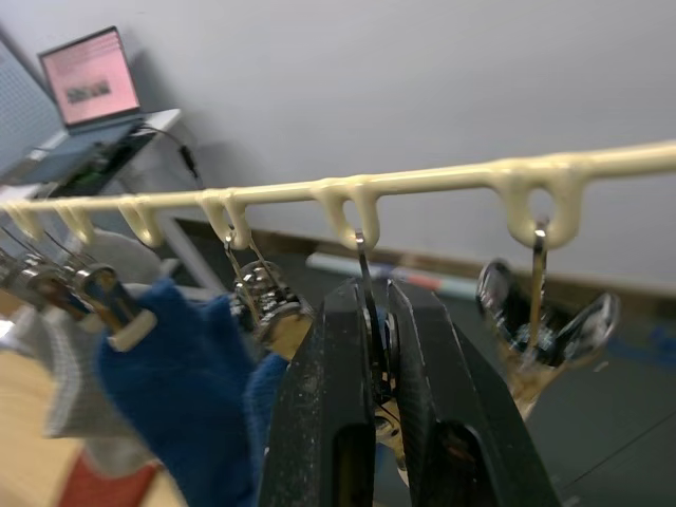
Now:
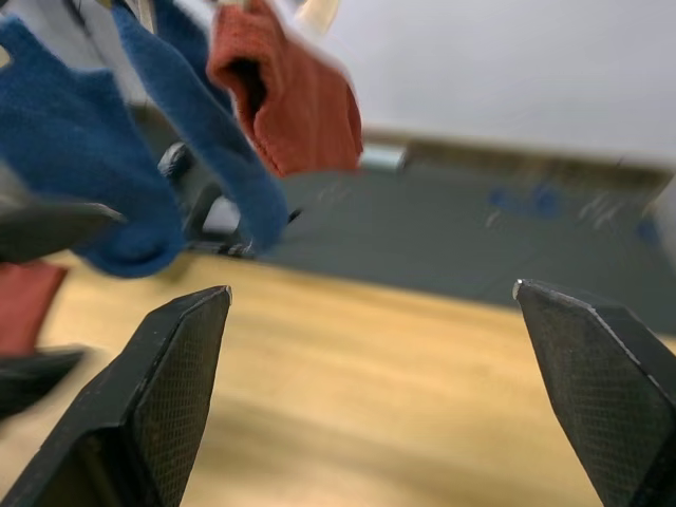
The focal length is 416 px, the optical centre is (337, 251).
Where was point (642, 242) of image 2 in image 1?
out of view
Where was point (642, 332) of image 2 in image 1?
on the gripper
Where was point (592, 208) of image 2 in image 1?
out of view
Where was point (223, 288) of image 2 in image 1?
on the gripper
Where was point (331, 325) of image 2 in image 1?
out of view
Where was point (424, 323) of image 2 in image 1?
out of view
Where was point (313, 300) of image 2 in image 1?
out of view
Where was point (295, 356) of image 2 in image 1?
out of view
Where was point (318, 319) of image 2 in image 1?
out of view
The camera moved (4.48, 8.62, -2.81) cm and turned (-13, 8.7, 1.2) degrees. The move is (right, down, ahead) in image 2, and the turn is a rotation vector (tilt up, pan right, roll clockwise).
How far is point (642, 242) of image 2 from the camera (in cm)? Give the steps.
Match in image 1: out of view, so can't triangulate
Depth ~ 90.8 cm
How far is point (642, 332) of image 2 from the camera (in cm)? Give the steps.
Match in image 1: it moves with the camera, so can't triangulate
Depth ~ 6.8 cm
